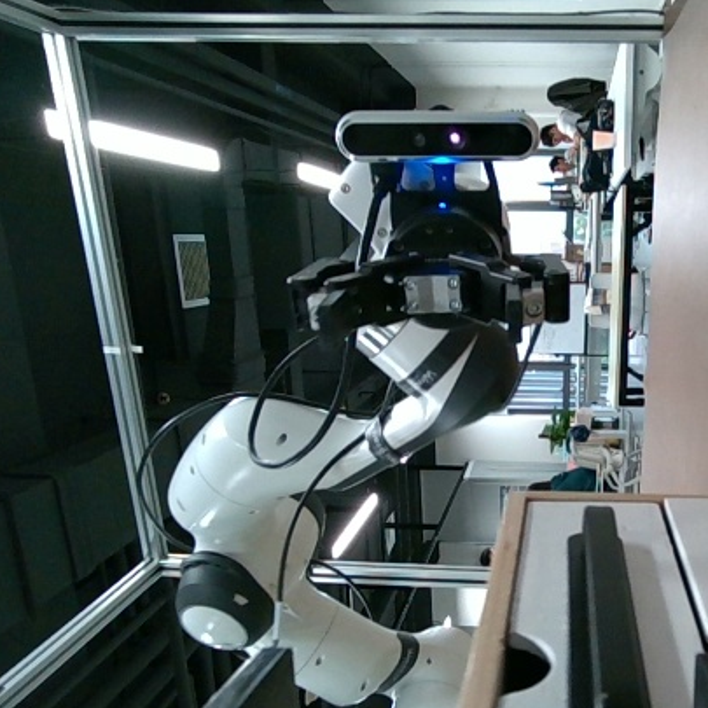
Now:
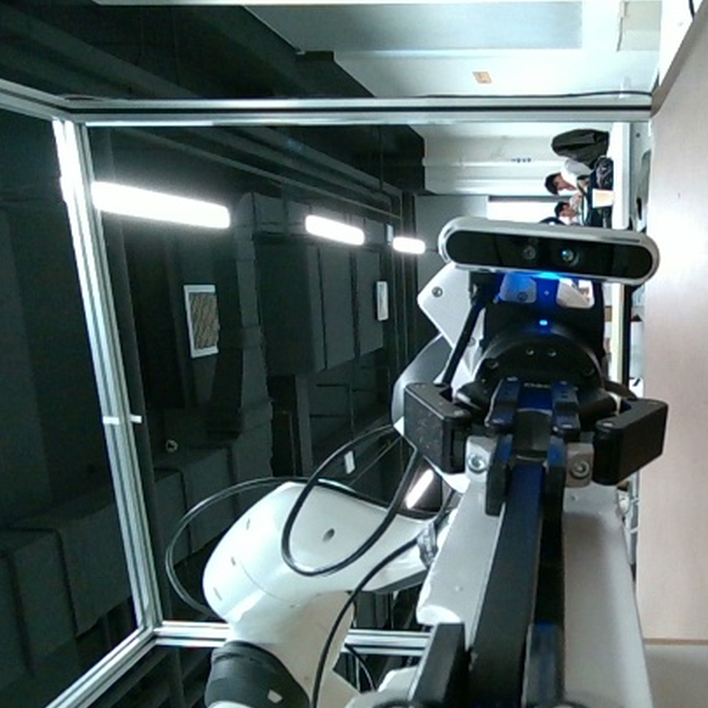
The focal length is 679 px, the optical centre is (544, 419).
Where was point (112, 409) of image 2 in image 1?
[113, 339]
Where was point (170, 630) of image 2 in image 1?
[174, 562]
